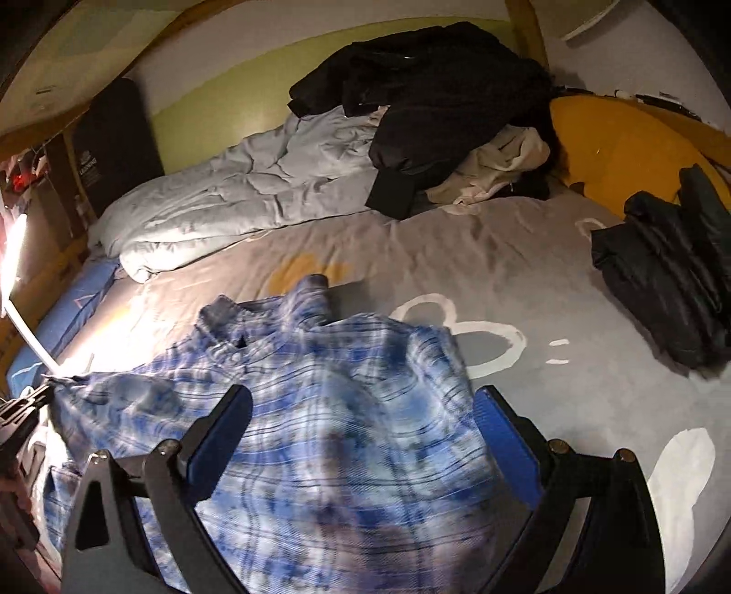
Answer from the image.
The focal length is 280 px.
If I'm looking through this camera, how far away is pixel (378, 349)? Give it in m. Leave out the unit. 0.232
Give the depth of pixel (584, 185) relative to the camera. Give it in m. Leave out the unit. 0.424
What's the distance from my viewpoint to pixel (161, 193)? Give it in m. Leave out the unit. 0.693
